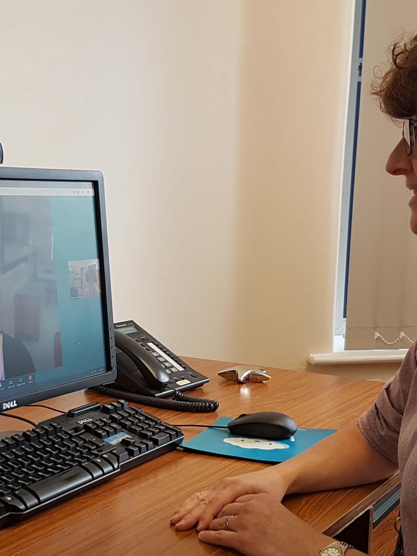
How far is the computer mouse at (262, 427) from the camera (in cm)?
130.0
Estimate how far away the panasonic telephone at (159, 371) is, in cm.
156.0
